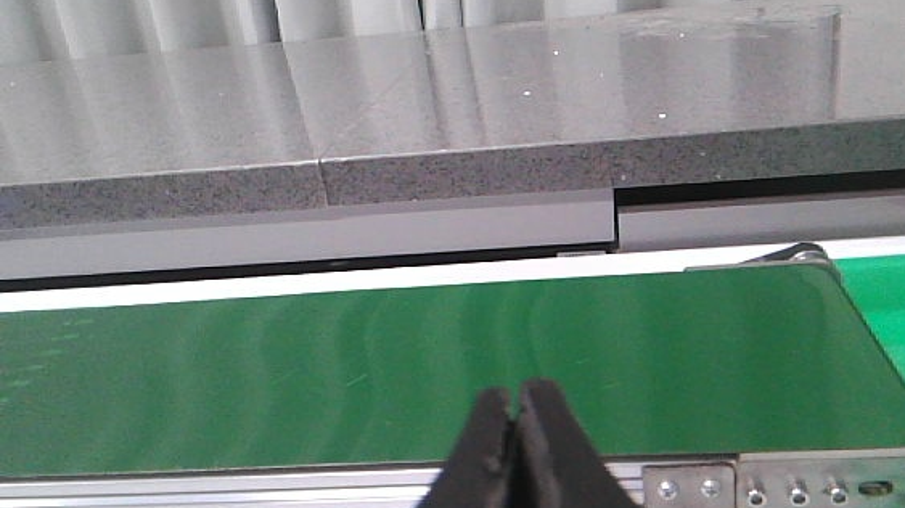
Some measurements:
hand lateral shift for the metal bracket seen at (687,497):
2.5 inches to the right.
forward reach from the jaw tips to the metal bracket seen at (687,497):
5.8 inches.
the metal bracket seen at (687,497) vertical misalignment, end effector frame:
5.0 inches down.
